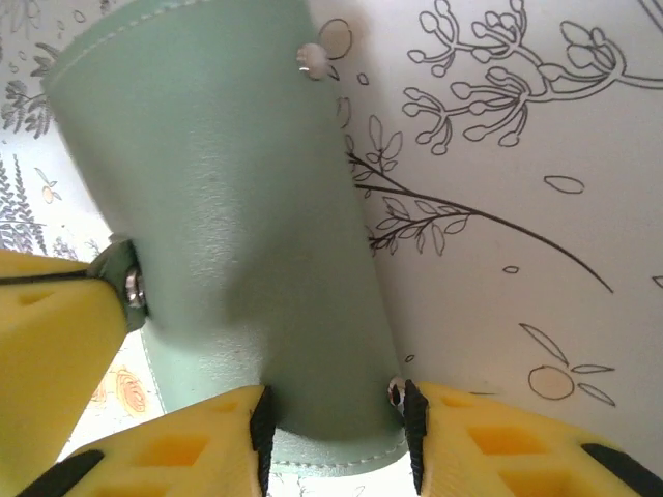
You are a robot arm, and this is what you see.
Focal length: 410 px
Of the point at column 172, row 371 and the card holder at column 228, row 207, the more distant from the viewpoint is the point at column 172, row 371.
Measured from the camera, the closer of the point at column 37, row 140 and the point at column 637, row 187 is the point at column 637, row 187.
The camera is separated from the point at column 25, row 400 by 2.6 inches.
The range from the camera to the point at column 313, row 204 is 3.5 inches.
